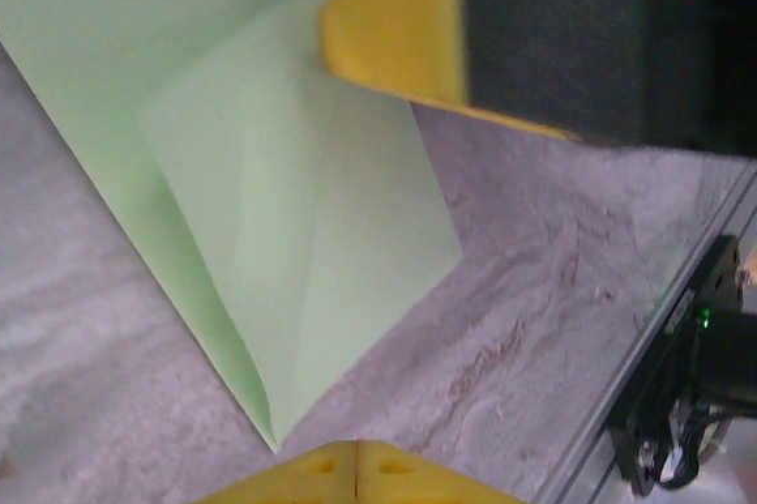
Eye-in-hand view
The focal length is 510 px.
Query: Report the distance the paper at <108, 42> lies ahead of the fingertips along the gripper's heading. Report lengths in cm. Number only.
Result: 5.0
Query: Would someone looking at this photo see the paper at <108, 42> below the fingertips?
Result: no
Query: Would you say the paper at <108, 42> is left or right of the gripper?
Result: left
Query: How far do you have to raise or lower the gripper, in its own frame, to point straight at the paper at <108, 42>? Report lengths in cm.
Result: up 7.0
